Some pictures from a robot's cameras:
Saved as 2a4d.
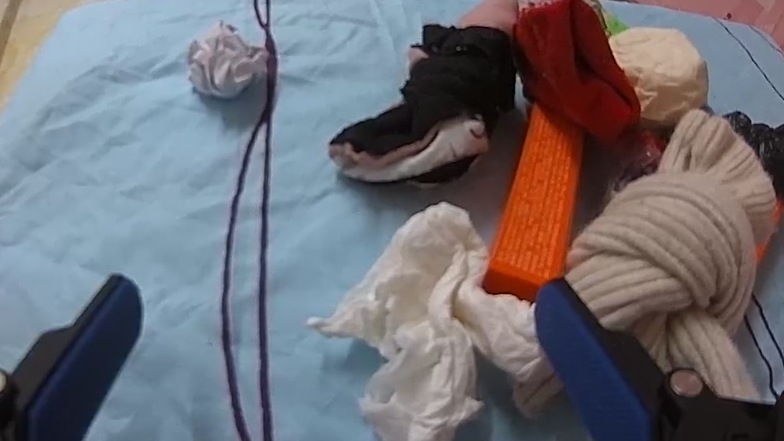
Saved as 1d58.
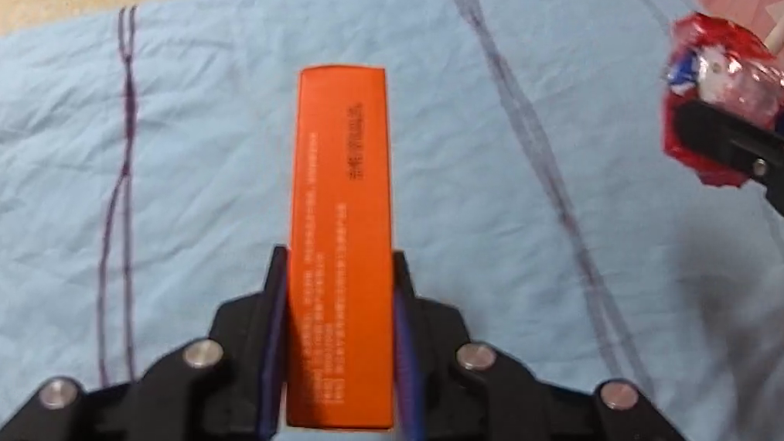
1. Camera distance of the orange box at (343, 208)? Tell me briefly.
It's roughly 109 millimetres from the lens.
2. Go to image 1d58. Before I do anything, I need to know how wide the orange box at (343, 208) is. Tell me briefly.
Around 23 millimetres, I'd say.
